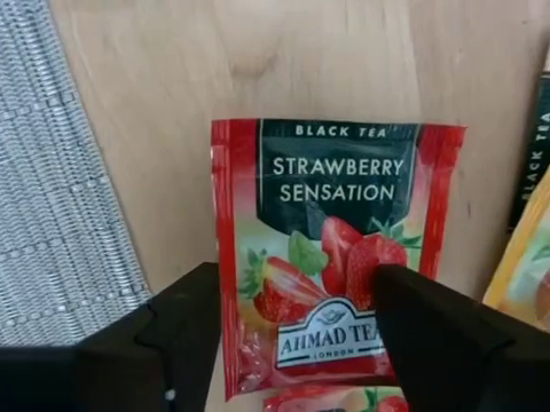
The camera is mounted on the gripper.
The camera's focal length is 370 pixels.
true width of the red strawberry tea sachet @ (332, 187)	5.8 cm
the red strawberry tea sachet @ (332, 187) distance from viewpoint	9.1 cm
